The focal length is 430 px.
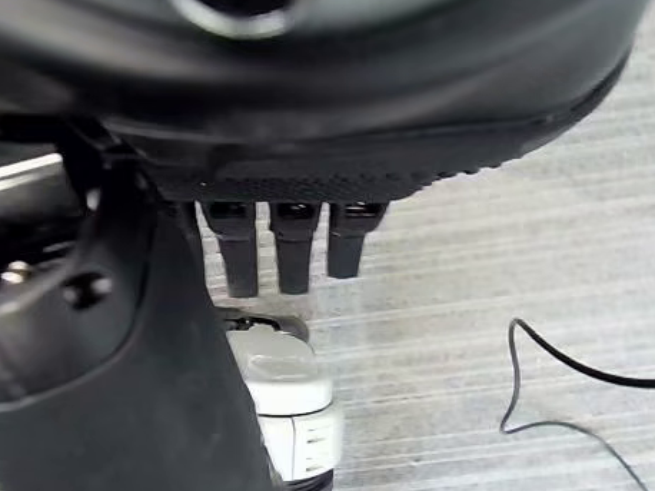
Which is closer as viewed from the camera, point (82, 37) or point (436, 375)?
point (82, 37)

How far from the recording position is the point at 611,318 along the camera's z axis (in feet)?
2.21

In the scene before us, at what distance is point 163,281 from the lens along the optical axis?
0.06 metres

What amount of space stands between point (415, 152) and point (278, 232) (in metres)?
0.09

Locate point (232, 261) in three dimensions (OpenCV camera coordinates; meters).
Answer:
(-0.037, 0.006, 0.163)

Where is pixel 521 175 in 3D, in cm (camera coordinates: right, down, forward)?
(29.1, -10.6, 68.2)

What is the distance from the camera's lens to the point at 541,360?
67.5cm

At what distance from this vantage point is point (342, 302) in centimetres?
67.8

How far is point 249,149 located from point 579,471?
2.620 ft

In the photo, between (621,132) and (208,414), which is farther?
(621,132)

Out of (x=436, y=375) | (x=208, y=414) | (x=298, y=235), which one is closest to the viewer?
(x=208, y=414)

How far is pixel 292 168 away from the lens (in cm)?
7.3

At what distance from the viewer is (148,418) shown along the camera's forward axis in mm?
59

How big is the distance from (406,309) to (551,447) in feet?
0.95

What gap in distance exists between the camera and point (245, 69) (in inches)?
1.93

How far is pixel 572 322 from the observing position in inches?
26.58

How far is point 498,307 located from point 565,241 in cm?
13.9

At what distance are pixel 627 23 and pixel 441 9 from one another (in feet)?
0.09

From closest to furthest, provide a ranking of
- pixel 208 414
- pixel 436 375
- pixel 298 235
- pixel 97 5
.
pixel 97 5 → pixel 208 414 → pixel 298 235 → pixel 436 375

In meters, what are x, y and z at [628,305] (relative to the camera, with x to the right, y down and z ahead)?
(0.439, 0.088, 0.675)

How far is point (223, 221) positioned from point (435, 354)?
0.60 m

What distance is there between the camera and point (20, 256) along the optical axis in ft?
0.18

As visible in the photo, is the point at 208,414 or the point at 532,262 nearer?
the point at 208,414
